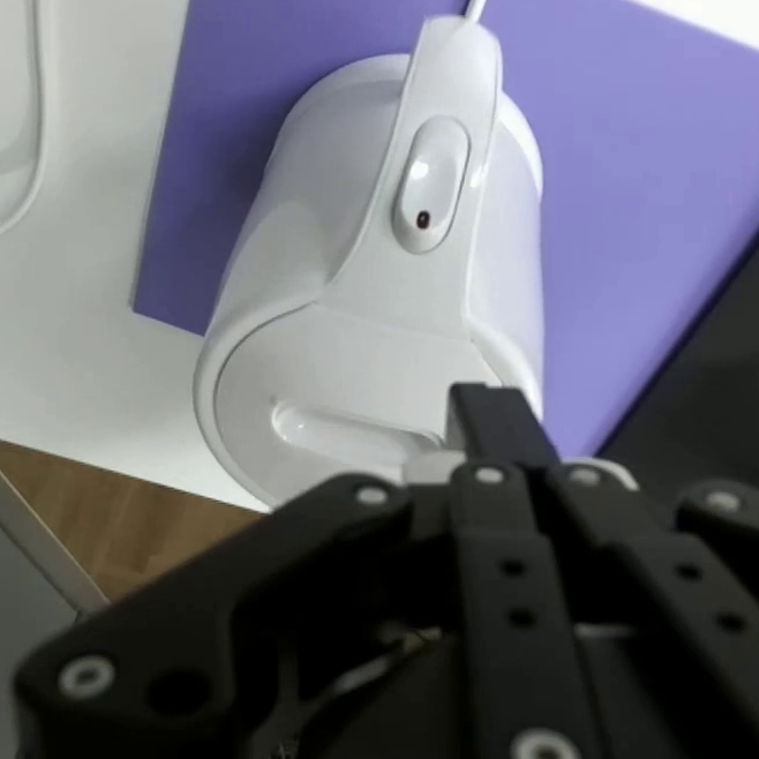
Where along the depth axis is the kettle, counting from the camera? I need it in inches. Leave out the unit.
10.7
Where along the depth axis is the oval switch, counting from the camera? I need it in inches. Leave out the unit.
9.6
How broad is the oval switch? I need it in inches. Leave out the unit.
0.7
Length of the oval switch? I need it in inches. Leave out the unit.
1.6
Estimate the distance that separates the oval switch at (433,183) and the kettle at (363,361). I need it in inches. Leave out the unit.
2.5
